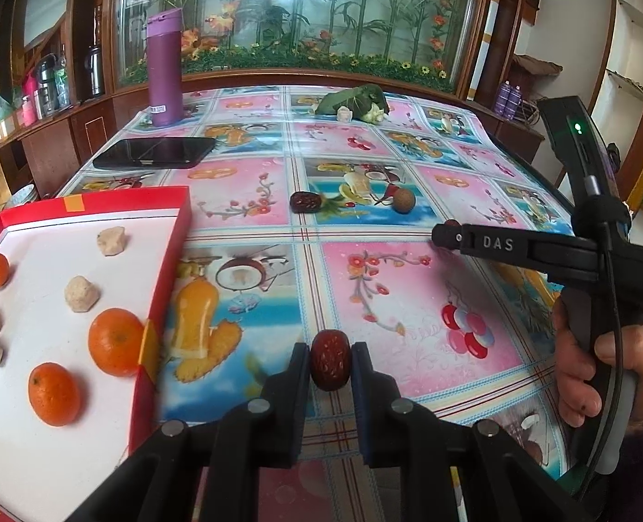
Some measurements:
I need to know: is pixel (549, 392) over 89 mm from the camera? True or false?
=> True.
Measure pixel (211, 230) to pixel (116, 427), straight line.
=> 159 mm.
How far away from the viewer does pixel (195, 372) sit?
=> 130 mm.
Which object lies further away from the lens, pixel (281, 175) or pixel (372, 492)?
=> Pixel (281, 175).
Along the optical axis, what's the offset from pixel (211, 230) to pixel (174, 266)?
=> -43 mm.
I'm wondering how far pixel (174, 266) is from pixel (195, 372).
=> 74 mm.
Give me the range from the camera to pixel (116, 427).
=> 95 mm.
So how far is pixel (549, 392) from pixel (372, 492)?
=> 140 mm.
